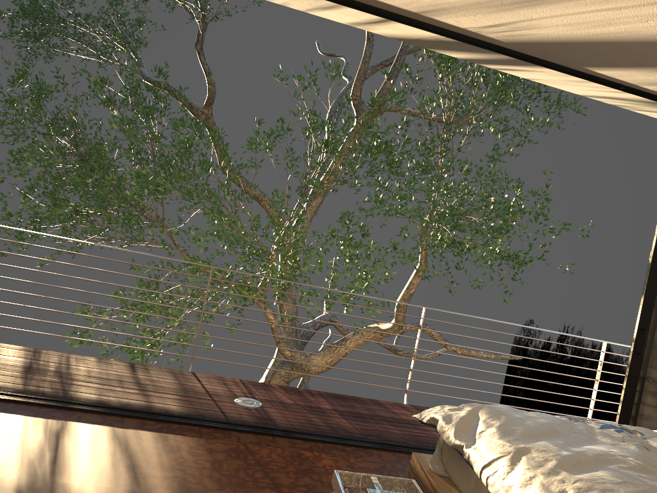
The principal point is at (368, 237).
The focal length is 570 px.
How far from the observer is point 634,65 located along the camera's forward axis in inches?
120

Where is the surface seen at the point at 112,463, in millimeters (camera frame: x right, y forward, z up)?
(-1114, 2469, -982)

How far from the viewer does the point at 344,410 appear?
12.8 feet

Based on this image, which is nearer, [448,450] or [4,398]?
[448,450]

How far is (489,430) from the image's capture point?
87.9 inches

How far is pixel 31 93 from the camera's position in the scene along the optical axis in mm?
7964

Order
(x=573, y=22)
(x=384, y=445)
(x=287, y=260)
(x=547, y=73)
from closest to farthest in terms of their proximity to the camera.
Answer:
1. (x=573, y=22)
2. (x=384, y=445)
3. (x=547, y=73)
4. (x=287, y=260)

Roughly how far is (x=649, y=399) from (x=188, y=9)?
9.52 m

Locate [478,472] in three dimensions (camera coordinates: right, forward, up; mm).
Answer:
(404, 2083, -859)

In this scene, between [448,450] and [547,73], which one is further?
[547,73]

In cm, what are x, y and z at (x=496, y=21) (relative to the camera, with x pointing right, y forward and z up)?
(66, 289, 110)

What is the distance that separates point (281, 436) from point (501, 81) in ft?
20.4

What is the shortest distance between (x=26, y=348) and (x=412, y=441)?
8.58 feet

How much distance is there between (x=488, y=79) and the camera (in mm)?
7689

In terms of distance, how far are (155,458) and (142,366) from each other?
1.45 metres

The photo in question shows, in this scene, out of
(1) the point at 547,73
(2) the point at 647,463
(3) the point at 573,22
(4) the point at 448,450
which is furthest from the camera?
(1) the point at 547,73

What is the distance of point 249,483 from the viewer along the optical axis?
8.39 feet

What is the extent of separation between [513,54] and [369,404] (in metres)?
2.61

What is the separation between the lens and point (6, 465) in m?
2.27

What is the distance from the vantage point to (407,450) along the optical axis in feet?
11.1

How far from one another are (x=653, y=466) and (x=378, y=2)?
256cm

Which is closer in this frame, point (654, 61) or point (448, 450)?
point (448, 450)

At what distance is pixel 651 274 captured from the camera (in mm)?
3673
